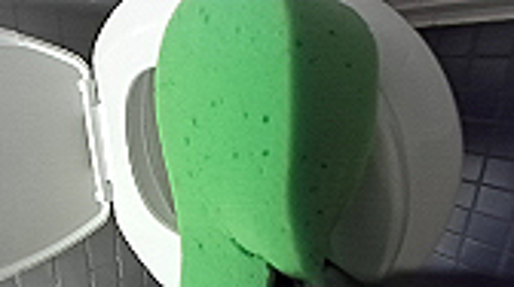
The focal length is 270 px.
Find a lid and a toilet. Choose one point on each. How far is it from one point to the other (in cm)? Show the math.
Lid: at (53, 203), depth: about 42.4 cm
Toilet: at (84, 166), depth: about 44.3 cm
Gap across the image: about 6.9 cm
Depth gap = 44.3 - 42.4 = 1.9 cm
Distance = sqrt(gap across the image^2 + depth gap^2) = sqrt(6.9^2 + 1.9^2) = 7.2 cm
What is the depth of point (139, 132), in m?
0.42
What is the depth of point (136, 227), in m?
0.41
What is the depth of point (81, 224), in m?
0.45
